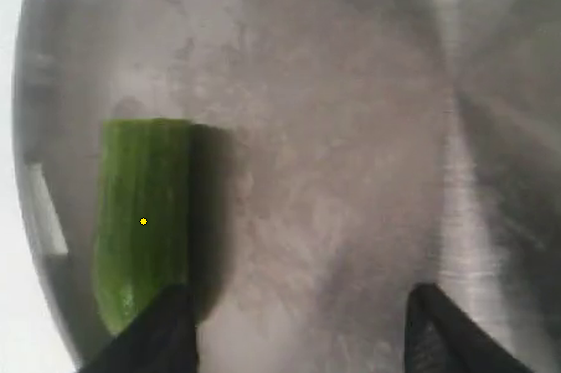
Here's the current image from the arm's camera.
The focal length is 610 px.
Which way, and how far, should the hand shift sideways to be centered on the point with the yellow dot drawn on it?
0.041 m left
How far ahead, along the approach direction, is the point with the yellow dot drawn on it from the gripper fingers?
0.046 m
